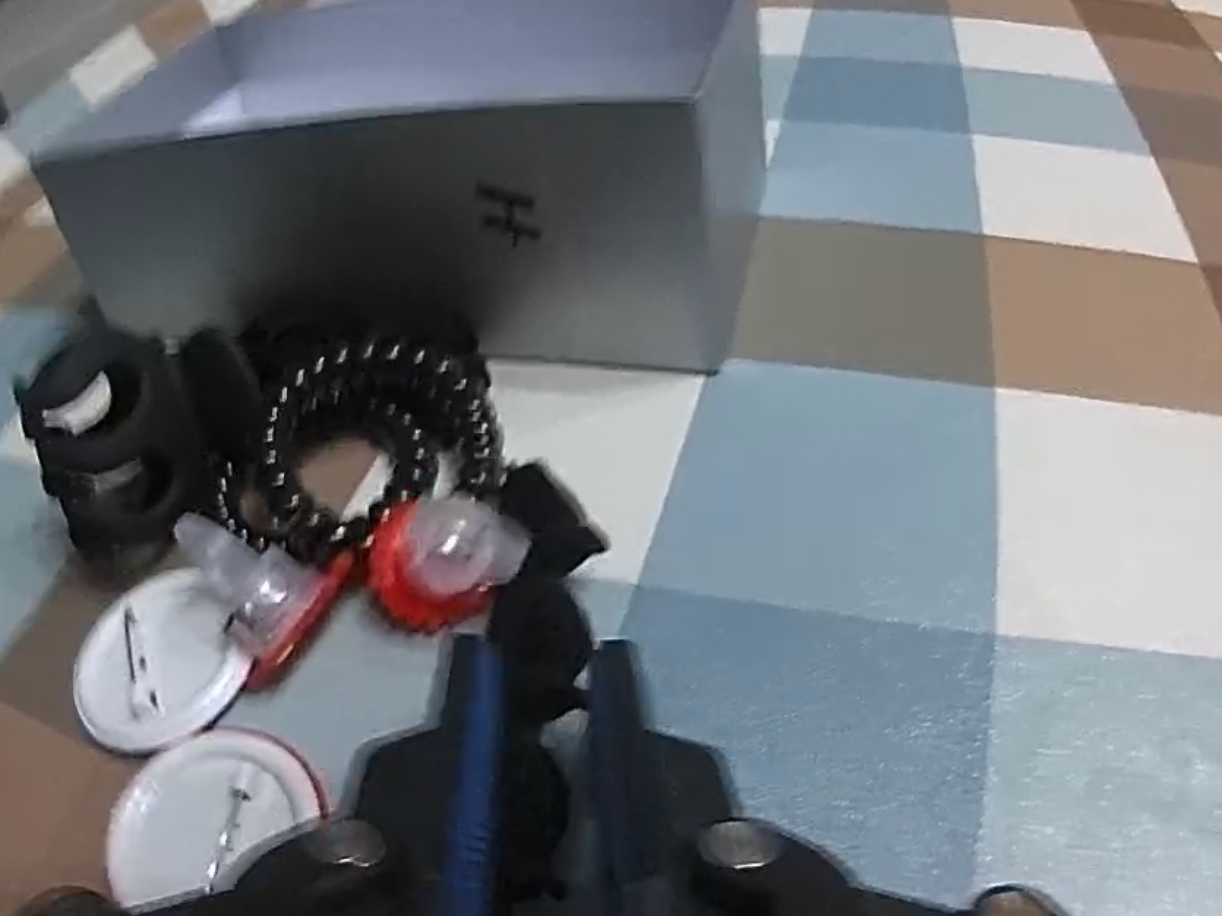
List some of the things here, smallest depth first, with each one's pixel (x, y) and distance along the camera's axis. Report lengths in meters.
- black plastic part: [543, 637], 0.131 m
- round white badge: [202, 806], 0.137 m
- black plastic part: [561, 536], 0.154 m
- round white badge: [161, 663], 0.158 m
- black plastic part: [122, 483], 0.171 m
- black plastic part: [221, 384], 0.177 m
- black coiled cord: [422, 403], 0.191 m

